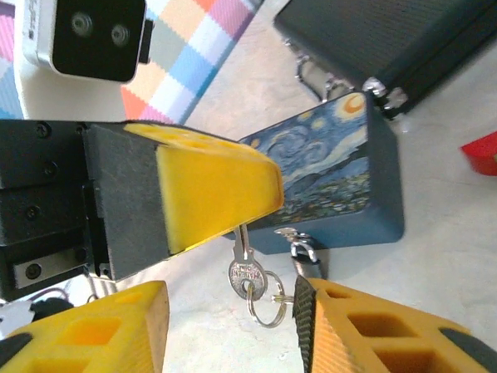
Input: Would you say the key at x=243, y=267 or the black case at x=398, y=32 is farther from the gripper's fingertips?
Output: the black case
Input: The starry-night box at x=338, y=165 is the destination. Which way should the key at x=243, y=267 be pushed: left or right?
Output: right
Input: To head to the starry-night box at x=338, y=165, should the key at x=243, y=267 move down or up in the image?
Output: up
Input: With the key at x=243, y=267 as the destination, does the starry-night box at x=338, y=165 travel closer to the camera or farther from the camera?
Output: closer
